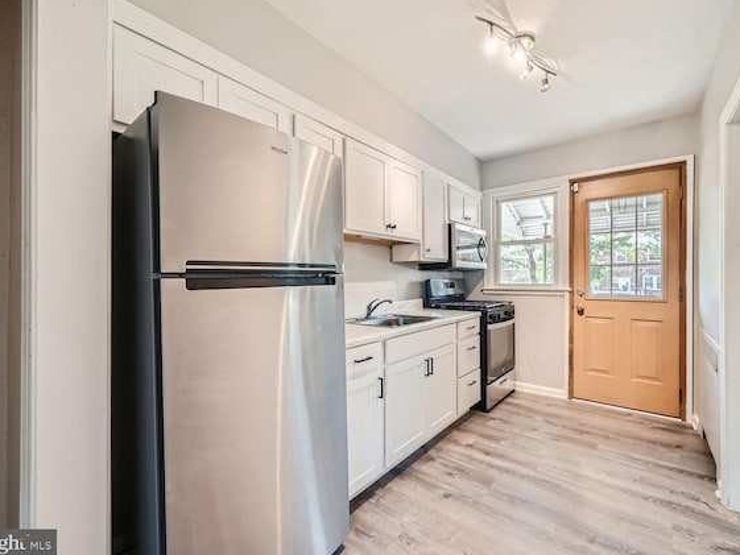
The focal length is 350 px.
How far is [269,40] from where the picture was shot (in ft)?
5.85

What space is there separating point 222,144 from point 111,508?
1.26 meters

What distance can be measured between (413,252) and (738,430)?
2120 millimetres

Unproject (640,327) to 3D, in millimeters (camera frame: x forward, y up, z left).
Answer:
(2951, -437, -2362)

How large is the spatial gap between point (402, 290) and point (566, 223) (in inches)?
68.4

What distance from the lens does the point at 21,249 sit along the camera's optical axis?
108 centimetres

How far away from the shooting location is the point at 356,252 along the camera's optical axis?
2639mm

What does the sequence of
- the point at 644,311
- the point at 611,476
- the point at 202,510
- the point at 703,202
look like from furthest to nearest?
the point at 644,311 > the point at 703,202 > the point at 611,476 > the point at 202,510

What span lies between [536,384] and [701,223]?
6.35ft

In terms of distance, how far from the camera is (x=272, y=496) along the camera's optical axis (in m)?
1.23

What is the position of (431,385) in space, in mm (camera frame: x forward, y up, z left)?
(2379, -736, -427)

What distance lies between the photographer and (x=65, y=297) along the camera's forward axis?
1.09 meters

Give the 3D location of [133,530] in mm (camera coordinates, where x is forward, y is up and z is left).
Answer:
(1175, -815, 756)

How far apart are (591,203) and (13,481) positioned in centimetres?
401

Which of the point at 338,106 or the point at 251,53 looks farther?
the point at 338,106

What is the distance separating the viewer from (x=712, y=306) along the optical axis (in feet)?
6.92

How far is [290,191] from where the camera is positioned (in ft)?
4.21

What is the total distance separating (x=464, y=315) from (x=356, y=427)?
1.39 meters

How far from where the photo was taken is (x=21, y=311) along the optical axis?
3.57 ft

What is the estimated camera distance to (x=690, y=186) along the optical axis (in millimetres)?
2709

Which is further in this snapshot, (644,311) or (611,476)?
(644,311)

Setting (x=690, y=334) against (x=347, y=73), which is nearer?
(x=347, y=73)

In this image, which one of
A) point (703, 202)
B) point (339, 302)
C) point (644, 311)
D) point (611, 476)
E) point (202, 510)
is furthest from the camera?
point (644, 311)
